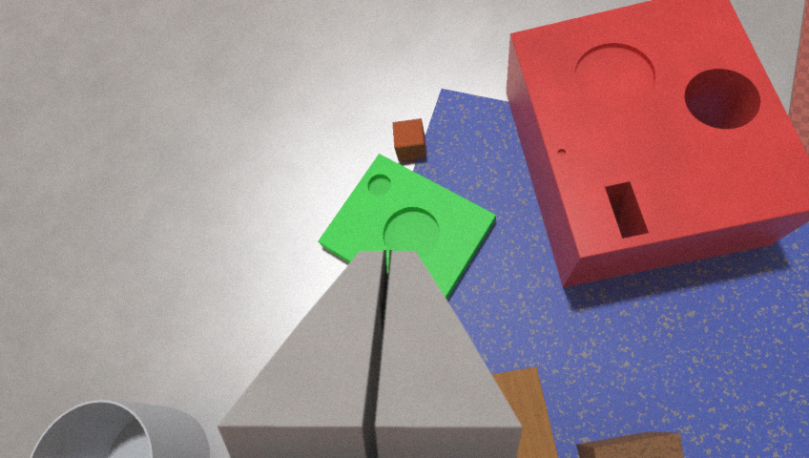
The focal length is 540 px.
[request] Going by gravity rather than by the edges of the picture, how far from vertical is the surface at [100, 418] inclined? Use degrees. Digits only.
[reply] 2
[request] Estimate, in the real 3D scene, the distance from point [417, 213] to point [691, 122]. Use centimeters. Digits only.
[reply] 20.2
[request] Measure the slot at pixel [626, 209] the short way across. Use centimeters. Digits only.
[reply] 1.6
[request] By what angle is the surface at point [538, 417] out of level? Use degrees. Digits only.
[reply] 0
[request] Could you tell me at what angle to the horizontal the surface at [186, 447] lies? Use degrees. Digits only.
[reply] 88
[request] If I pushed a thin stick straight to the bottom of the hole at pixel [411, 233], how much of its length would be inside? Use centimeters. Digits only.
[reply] 0.7
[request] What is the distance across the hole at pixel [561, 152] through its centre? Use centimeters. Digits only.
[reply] 0.5
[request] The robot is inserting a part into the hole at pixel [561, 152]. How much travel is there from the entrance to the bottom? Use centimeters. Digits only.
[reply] 0.3
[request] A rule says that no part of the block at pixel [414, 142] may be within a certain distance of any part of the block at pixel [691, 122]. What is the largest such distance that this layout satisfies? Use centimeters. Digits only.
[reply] 7.6
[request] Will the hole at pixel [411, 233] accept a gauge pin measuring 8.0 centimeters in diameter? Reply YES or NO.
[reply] NO
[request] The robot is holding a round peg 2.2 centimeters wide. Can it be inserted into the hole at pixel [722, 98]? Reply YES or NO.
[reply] YES
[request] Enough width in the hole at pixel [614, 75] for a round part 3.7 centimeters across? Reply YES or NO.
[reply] YES
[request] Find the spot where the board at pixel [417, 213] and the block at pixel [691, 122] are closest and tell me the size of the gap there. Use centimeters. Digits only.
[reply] 3.6
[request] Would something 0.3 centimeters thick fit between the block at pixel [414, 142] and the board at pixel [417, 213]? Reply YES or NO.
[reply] YES
